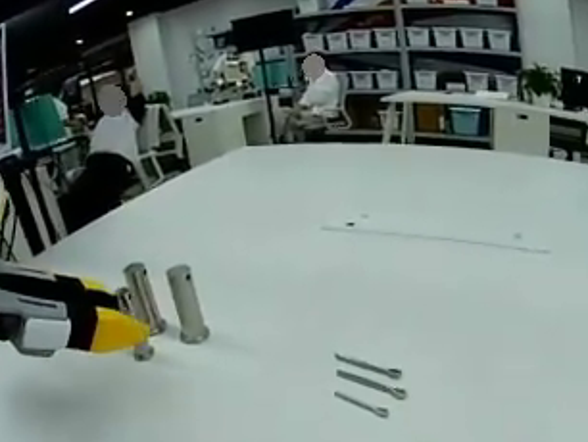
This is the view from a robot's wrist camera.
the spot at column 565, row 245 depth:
44 centimetres
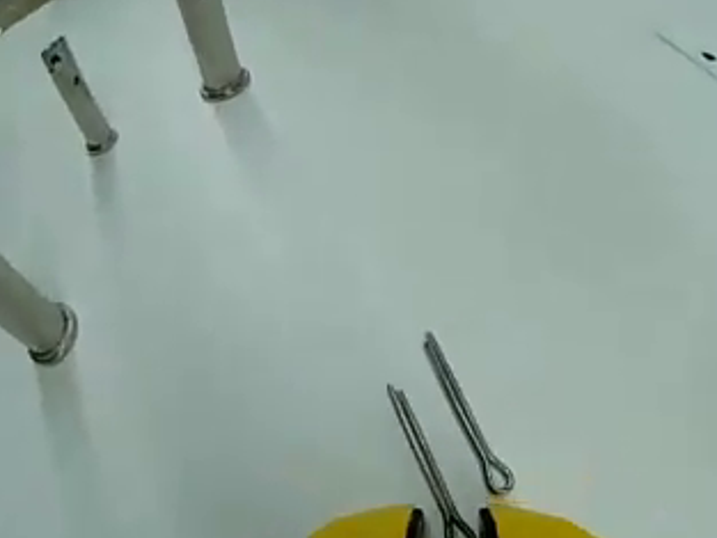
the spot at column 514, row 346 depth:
15 centimetres
